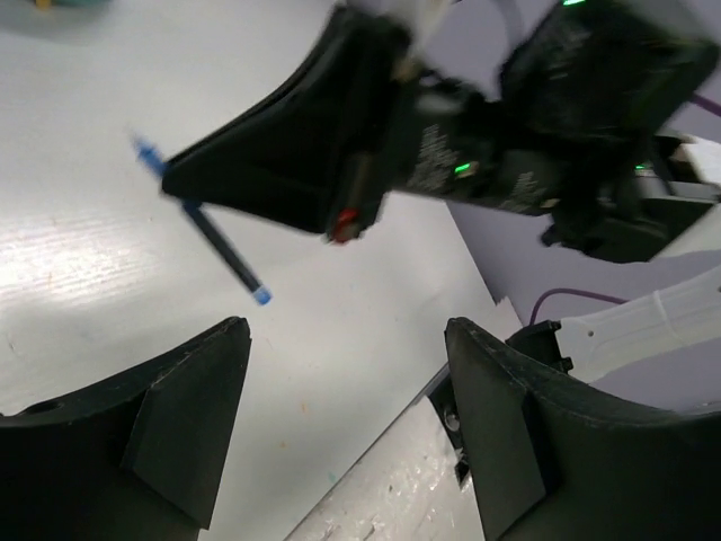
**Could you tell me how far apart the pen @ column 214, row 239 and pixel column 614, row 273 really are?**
They're about 690 mm apart.

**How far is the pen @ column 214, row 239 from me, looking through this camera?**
I'd say 237 mm.

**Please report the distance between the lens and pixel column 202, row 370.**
It's roughly 109 mm from the lens.

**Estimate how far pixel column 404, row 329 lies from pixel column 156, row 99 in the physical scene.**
roughly 347 mm

